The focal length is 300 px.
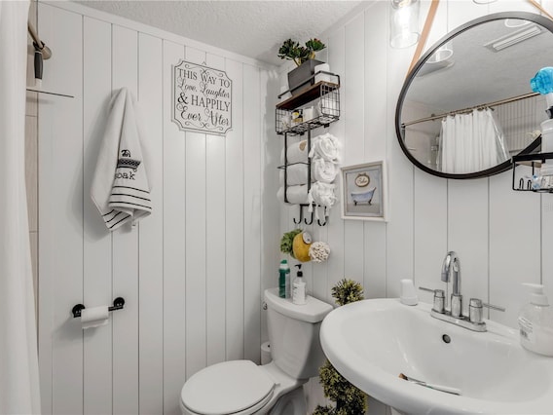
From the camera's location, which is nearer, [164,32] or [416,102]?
[416,102]

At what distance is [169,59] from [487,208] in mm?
1575

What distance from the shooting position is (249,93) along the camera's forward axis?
180cm

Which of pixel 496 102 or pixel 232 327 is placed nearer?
pixel 496 102

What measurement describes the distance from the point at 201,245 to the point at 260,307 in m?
0.57

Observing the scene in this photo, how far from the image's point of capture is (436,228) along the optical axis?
109 cm

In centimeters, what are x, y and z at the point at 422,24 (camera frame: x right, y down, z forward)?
(54, -68, 112)

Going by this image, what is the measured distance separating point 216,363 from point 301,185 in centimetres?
107

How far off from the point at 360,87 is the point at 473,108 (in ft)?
1.70

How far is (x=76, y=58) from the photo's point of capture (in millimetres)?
1324

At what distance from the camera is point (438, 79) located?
1.07m

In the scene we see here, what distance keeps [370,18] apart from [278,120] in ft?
2.25

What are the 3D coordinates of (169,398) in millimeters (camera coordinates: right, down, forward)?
(-561, 1004, 1536)

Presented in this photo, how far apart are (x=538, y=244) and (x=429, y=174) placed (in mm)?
381

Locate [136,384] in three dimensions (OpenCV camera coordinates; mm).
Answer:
(-695, 878, 1449)

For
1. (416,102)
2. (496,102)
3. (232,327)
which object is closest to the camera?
(496,102)

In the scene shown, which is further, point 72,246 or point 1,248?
point 72,246

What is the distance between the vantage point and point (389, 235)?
1.25 m

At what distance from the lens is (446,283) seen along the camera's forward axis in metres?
1.06

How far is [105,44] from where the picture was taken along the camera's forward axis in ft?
4.56

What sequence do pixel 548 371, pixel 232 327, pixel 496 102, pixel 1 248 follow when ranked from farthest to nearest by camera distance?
1. pixel 232 327
2. pixel 496 102
3. pixel 548 371
4. pixel 1 248

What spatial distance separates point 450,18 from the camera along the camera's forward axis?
105cm

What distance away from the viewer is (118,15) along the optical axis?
4.61 ft
